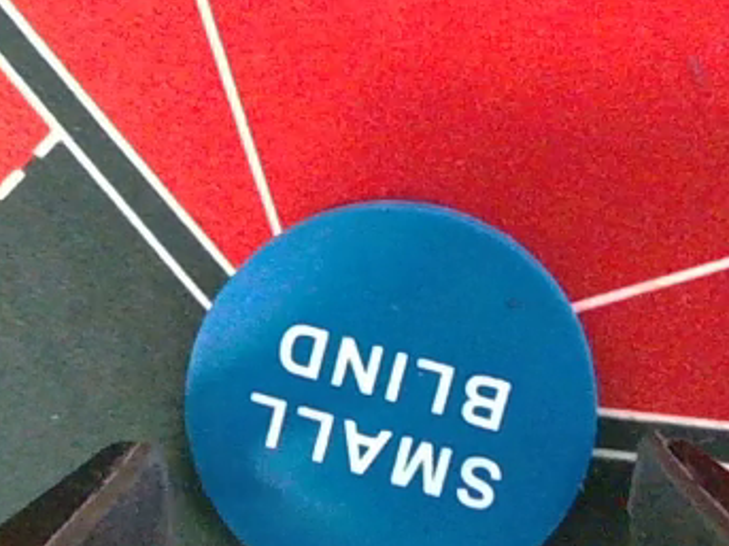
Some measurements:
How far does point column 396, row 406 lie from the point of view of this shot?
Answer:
10.0 centimetres.
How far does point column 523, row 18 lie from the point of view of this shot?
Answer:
9.5 centimetres.
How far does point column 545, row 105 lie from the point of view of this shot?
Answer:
9.6 centimetres.
